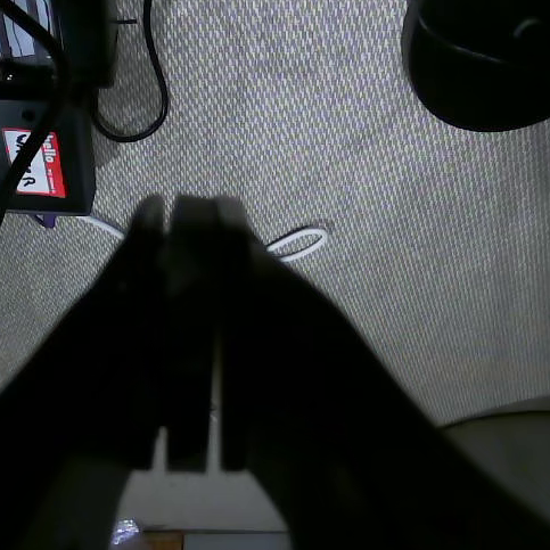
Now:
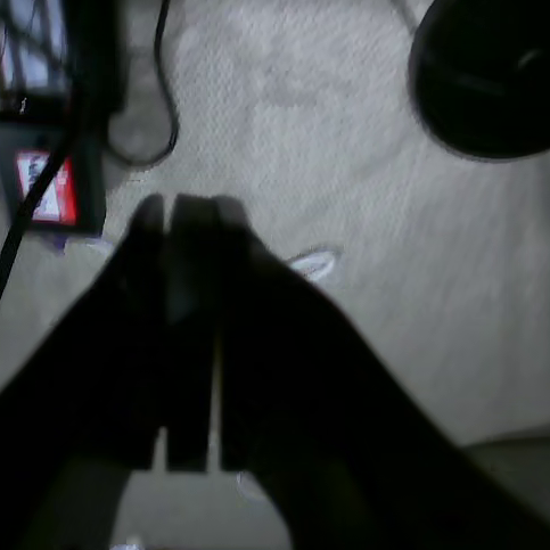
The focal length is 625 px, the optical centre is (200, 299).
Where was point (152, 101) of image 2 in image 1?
[141, 72]
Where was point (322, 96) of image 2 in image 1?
[316, 65]
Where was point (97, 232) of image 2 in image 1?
[86, 210]
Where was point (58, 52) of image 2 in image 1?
[43, 20]
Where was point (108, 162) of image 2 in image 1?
[97, 136]
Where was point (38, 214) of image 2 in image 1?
[23, 188]
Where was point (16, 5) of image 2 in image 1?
out of view
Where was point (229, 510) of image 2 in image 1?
[224, 487]
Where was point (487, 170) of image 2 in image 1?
[481, 141]
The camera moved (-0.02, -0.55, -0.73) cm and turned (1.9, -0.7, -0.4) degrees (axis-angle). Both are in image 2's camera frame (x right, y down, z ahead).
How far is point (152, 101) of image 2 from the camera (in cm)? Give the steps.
Match in image 1: (141, 72)
Lens distortion: small
Without the rotation = (141, 72) rotated by (-1.9, 0.7, 0.4) degrees = (151, 95)
Shift in y = 95 − 101 = -6 px, too small to triangulate
Depth ≈ 62.8 cm
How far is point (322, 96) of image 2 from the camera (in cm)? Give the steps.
Match in image 1: (316, 65)
Lens distortion: small
Without the rotation = (316, 65) rotated by (-1.9, 0.7, 0.4) degrees = (324, 89)
Shift in y = 89 − 96 = -7 px, too small to triangulate
Depth ≈ 62.5 cm
